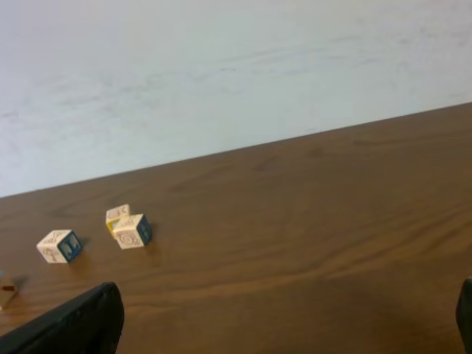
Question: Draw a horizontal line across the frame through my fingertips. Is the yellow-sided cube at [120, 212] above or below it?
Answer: The yellow-sided cube at [120, 212] appears above the fingertips in the frame.

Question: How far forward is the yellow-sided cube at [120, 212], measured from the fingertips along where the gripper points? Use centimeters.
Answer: Still 30.7 cm.

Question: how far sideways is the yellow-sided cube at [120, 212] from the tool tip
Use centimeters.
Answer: For the yellow-sided cube at [120, 212]: 21.1 cm to the left.

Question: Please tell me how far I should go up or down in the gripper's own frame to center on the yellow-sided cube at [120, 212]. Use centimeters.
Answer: The up/down move of the end effector in its own frame that lines it up with the yellow-sided cube at [120, 212] is 13.9 cm down.

